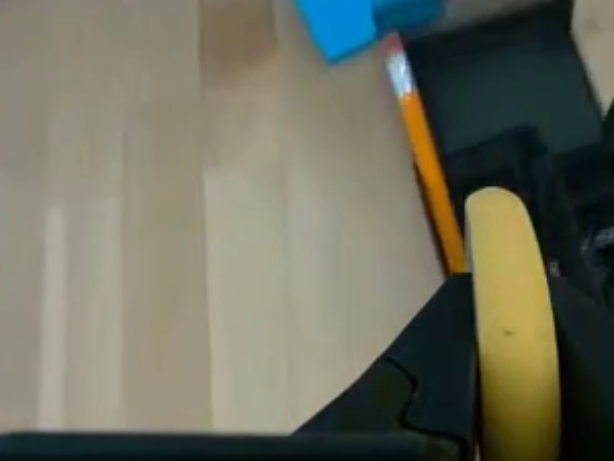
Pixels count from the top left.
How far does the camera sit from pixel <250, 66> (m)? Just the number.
0.401

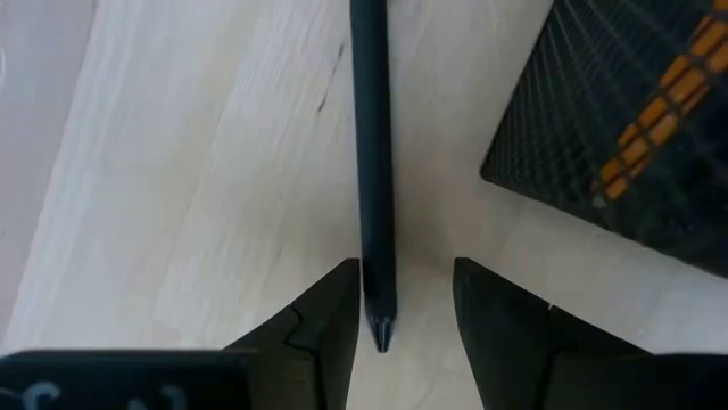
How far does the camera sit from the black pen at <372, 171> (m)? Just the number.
0.104

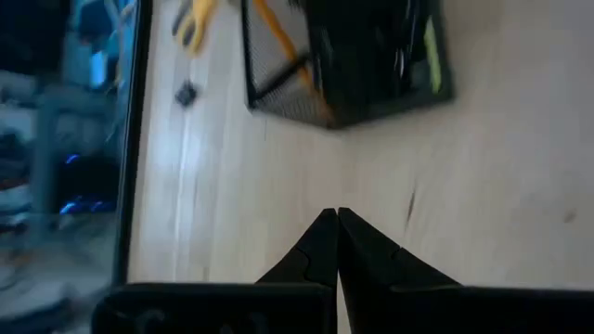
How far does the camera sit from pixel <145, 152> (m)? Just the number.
0.500

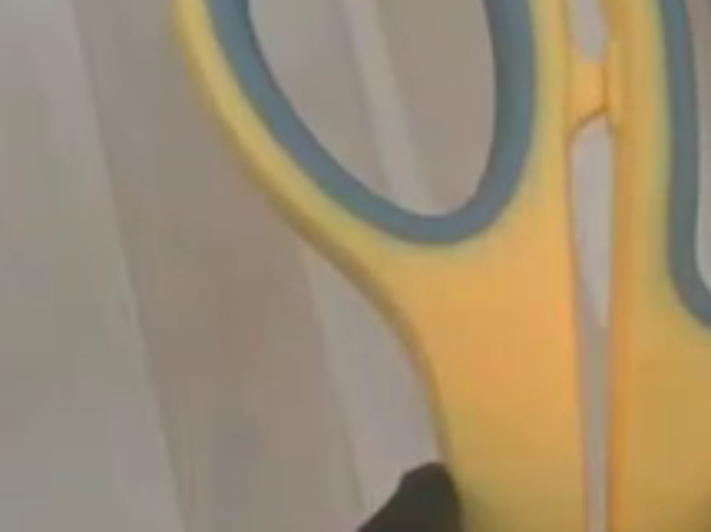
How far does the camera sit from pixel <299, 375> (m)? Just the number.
0.301

